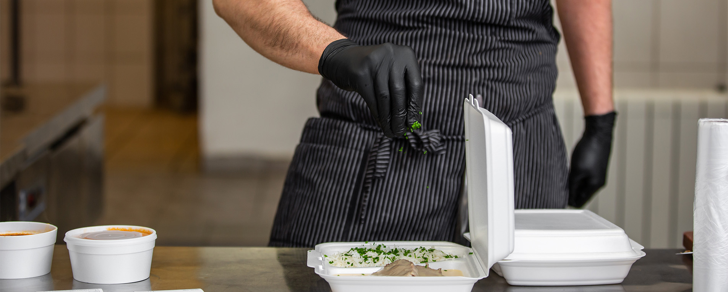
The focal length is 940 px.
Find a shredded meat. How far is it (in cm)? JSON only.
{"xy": [407, 270], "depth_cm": 118.4}
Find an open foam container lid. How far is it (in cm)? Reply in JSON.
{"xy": [488, 184], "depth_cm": 114.6}
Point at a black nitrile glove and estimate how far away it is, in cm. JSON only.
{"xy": [378, 80], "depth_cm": 130.4}
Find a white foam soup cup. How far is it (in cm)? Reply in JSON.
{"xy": [111, 253], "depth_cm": 123.3}
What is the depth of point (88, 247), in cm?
123.5
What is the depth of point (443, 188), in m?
1.606
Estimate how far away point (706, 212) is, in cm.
119.7
